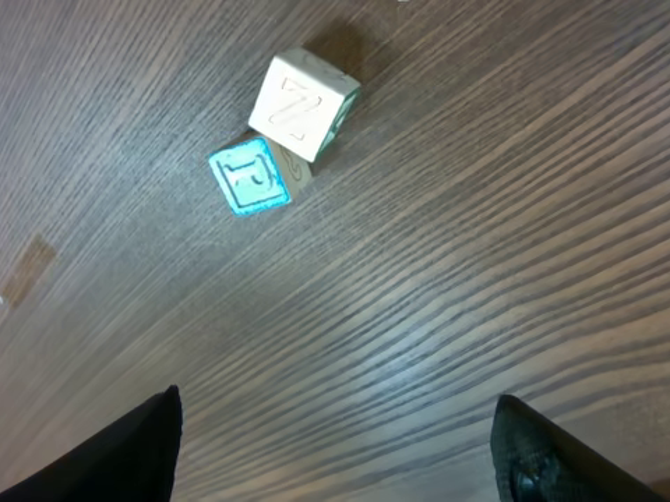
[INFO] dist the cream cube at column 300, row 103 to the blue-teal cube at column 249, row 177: 3.9 cm
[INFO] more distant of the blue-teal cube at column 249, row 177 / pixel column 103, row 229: pixel column 103, row 229
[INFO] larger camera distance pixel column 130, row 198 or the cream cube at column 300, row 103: pixel column 130, row 198
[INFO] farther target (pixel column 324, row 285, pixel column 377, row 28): pixel column 324, row 285
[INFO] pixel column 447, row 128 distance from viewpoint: 18.8 cm
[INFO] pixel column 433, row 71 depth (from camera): 17.9 cm
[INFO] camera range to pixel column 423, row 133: 19.2 cm
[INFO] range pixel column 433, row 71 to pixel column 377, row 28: 2.8 cm
